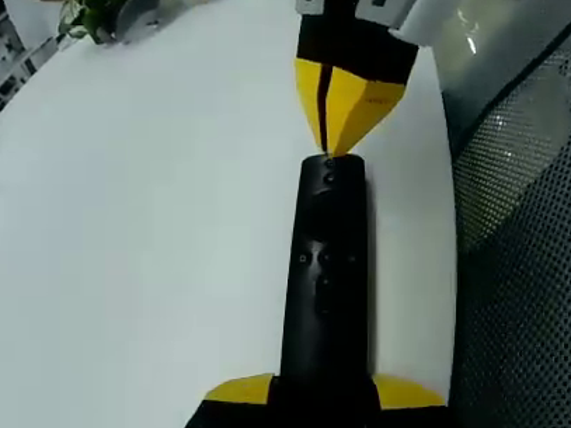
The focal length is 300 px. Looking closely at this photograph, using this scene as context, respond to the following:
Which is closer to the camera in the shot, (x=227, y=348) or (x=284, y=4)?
(x=227, y=348)

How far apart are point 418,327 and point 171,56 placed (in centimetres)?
39.8

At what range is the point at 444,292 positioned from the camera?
0.437 ft

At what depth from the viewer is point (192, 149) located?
220 millimetres

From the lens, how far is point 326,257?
0.132 meters

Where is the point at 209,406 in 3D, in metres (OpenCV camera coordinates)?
(-0.026, 0.058, 0.076)

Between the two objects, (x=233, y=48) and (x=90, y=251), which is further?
(x=233, y=48)

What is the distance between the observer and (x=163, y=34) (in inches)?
15.72

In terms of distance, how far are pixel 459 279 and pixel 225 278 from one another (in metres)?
0.129

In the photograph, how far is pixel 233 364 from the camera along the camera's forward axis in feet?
0.441

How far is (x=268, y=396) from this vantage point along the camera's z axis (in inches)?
3.30

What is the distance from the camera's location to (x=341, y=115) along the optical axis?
12.5 centimetres

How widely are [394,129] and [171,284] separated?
18.1 centimetres

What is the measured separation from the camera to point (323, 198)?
0.147 m

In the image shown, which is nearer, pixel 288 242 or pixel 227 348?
pixel 227 348

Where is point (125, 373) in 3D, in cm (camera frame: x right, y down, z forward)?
(-9.8, 9.1, 13.8)

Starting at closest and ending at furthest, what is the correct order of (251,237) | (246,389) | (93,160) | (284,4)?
(246,389), (251,237), (93,160), (284,4)

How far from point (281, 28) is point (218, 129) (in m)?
0.196

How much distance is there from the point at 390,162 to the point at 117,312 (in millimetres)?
201

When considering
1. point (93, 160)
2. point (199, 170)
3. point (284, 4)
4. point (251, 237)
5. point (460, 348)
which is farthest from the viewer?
point (284, 4)

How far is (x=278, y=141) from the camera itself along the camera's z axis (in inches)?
8.20

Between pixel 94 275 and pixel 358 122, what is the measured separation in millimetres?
194

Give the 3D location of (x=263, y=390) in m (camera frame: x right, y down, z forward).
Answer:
(-0.009, 0.059, 0.087)
